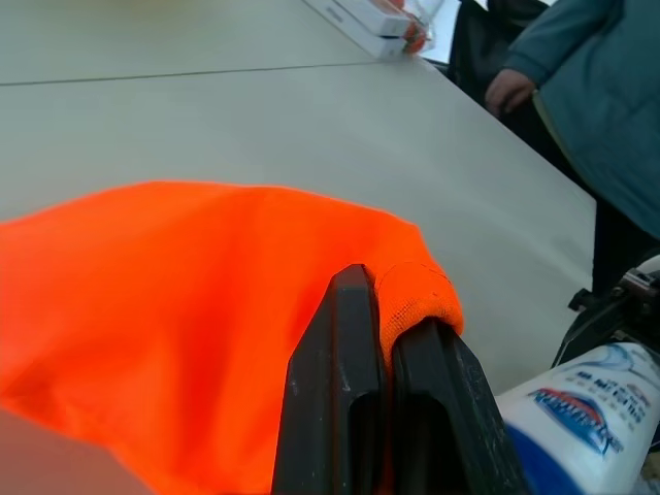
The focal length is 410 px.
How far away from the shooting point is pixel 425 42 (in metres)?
0.725

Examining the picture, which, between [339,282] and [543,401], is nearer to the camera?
[339,282]

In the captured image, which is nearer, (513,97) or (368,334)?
(368,334)

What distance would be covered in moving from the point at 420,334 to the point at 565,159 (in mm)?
860

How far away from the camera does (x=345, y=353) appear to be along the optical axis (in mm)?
64

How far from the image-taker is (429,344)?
0.065 m

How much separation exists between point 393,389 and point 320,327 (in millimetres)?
16

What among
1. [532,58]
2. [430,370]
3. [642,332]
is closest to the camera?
[430,370]

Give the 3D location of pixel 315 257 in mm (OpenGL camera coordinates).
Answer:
(-4, -2, -112)

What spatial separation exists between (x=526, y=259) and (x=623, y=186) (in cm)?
46.4

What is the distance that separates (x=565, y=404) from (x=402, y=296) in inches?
3.60

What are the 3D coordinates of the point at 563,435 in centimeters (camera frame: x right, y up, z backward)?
(6.6, -5.4, -11.4)

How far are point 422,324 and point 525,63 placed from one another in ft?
2.933

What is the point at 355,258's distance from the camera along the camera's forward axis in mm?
107

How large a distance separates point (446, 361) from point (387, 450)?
17mm

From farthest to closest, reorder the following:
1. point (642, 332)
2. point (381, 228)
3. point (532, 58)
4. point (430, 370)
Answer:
point (532, 58) → point (642, 332) → point (381, 228) → point (430, 370)

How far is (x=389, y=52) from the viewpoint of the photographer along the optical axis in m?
0.615

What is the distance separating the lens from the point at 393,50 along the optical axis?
62.8 cm

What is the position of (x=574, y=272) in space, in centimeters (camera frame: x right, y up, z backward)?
(26.8, -2.7, -44.3)

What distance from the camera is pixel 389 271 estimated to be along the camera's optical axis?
81mm

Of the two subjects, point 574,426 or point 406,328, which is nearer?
point 406,328

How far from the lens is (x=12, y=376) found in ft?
0.381

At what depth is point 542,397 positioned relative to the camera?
0.424ft
